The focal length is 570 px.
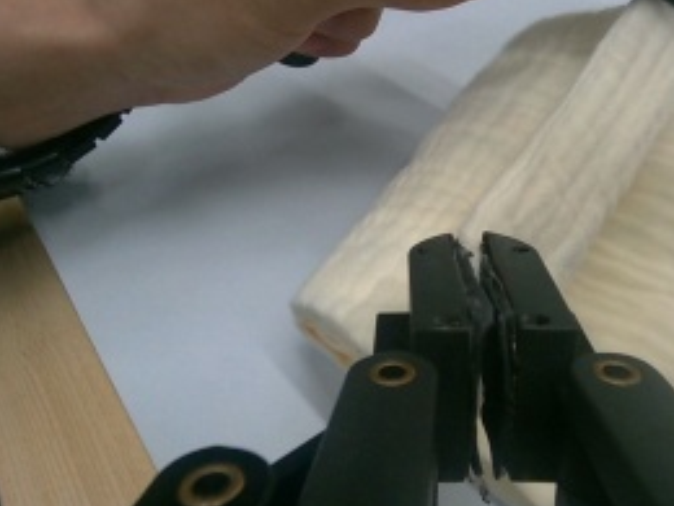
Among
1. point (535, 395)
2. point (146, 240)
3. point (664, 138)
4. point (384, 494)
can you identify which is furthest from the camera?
point (146, 240)

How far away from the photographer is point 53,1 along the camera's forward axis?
188 mm

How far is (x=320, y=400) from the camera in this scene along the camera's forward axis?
17.4 cm

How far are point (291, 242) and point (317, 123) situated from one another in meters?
0.064

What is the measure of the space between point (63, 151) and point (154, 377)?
96 millimetres

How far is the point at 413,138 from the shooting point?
0.226m

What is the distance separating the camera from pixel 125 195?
0.251 meters

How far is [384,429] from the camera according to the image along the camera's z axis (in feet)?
0.200

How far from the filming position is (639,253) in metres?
0.167

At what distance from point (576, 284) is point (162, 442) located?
13.7 cm

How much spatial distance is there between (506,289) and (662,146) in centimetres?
14.4

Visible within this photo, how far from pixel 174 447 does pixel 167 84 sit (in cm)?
11.6

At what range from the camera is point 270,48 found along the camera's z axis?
0.177m

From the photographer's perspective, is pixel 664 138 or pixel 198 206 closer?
pixel 664 138

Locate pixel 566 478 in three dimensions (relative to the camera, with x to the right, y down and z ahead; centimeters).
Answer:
(3.1, 3.0, 7.2)

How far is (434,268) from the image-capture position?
9.3 centimetres

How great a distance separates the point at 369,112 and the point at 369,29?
5.7cm

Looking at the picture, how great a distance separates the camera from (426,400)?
65mm

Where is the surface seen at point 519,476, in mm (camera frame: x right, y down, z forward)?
(25, 31, 75)

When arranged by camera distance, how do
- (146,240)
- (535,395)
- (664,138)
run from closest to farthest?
(535,395)
(664,138)
(146,240)

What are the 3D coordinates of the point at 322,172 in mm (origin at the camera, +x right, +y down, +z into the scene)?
(-5, -32, 229)

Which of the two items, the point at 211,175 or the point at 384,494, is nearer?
the point at 384,494

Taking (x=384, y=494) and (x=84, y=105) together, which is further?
(x=84, y=105)
